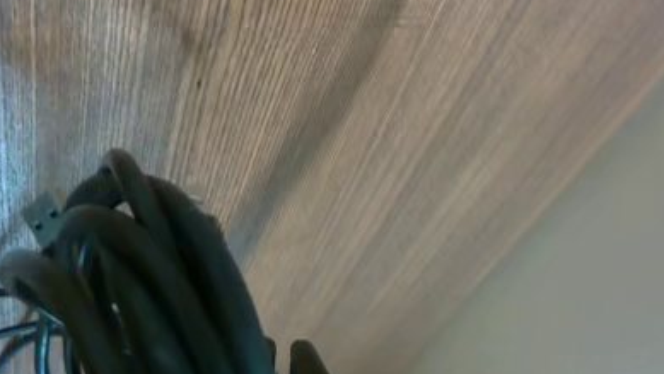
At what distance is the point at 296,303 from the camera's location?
366mm

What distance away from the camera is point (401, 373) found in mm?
697

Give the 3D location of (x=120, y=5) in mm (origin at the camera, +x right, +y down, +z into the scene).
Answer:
(-58, -50, 147)

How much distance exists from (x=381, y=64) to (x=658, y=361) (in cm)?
39.8

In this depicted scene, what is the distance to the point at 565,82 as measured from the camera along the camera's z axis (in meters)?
0.343

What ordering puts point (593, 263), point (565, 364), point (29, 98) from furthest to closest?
point (565, 364) > point (593, 263) > point (29, 98)

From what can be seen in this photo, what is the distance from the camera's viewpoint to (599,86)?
37.6 centimetres

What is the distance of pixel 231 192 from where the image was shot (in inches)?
9.38

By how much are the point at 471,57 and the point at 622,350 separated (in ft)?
1.181

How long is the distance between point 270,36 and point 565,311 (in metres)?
0.452

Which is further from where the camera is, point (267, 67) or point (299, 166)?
point (299, 166)

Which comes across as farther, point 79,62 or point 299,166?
point 299,166

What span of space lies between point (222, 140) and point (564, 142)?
293mm

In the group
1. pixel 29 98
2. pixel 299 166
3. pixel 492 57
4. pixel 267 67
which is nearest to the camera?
pixel 29 98

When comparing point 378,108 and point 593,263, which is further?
point 593,263

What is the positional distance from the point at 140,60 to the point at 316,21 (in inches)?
2.49

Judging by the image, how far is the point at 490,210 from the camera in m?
0.438

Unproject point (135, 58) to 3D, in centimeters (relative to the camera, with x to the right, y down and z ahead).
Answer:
(-5.9, -3.9, 16.2)

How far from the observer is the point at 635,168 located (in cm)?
46.3

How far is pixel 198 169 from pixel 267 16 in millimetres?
68

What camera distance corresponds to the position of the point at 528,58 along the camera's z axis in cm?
29.7

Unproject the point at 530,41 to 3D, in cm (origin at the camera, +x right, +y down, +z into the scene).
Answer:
(9.8, -7.3, 28.3)

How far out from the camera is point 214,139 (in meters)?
0.207
